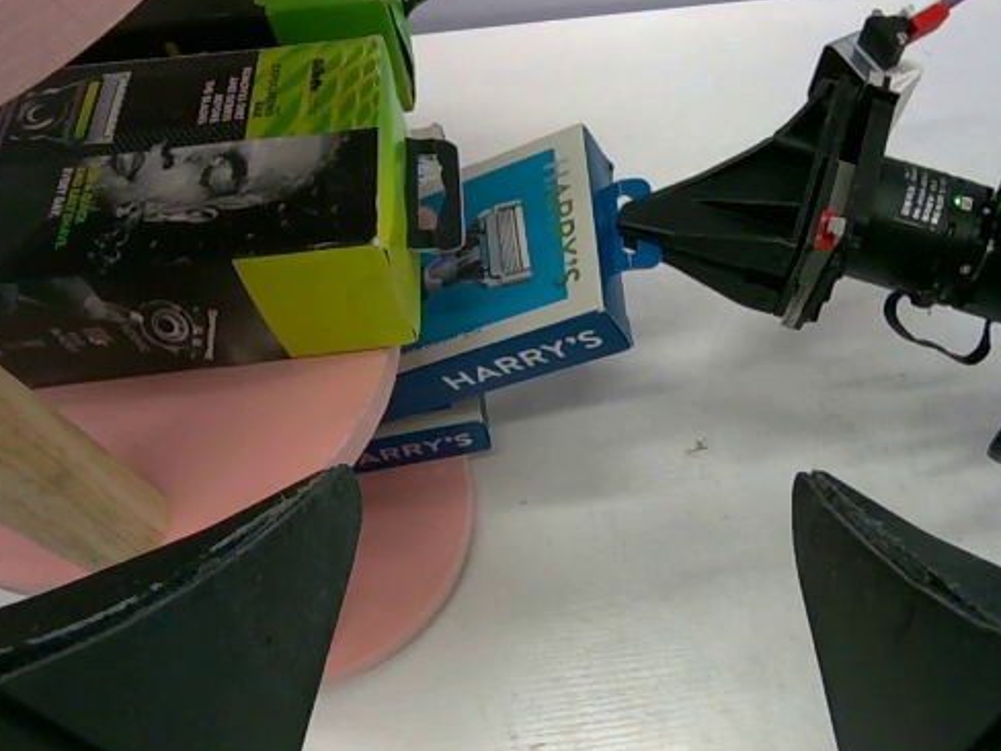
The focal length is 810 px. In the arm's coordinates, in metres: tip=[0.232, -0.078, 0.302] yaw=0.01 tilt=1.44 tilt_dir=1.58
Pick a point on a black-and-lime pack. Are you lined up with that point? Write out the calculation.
Black-and-lime pack: pixel (173, 212)
Going straight down, the gripper lands at: (600, 735)
Offset right in the image ≈ -0.128 m
Offset up in the image ≈ 0.108 m
Image right, in the arm's axes = (cos(yaw), sin(yaw)) = (cos(0.01), sin(0.01)) = (1.000, 0.010)
Image up, in the arm's axes = (-sin(yaw), cos(yaw)) = (-0.010, 1.000)
Move = offset right × image right + offset up × image up = -0.128 × (1.000, 0.010) + 0.108 × (-0.010, 1.000) = (-0.129, 0.107) m
New position = tip + move = (0.232, -0.078) + (-0.129, 0.107) = (0.103, 0.029) m
Length of the move = √((-0.129)² + 0.107²) = 0.168 m
Lined up (within 0.02 m)? 0.168 ≥ 0.02, so no
